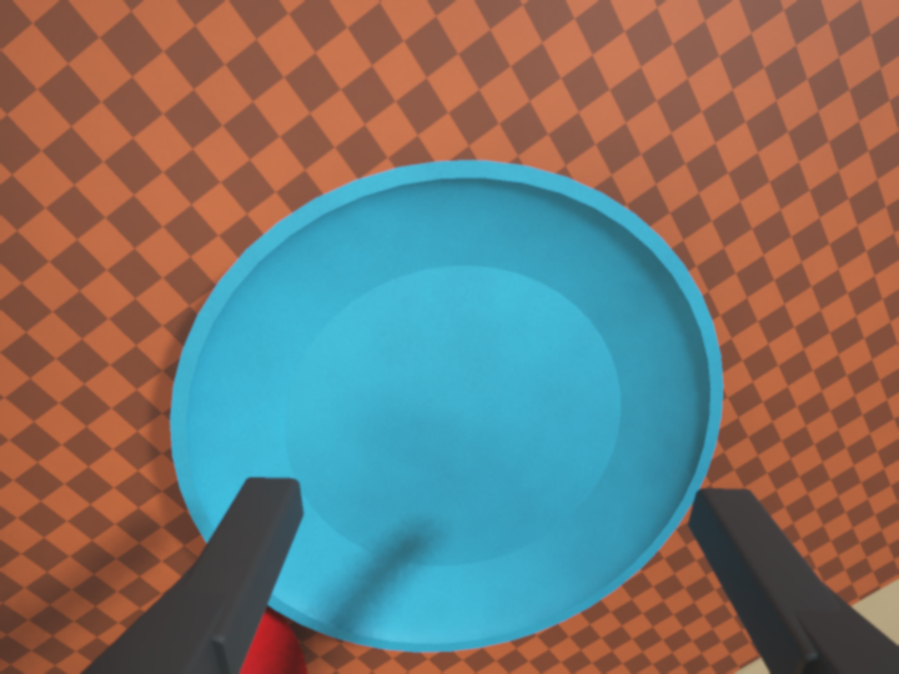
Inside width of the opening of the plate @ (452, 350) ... 5.7 inches
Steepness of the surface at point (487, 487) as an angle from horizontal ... 0 degrees
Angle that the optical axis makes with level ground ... 69 degrees
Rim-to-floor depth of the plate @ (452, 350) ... 0.4 inches
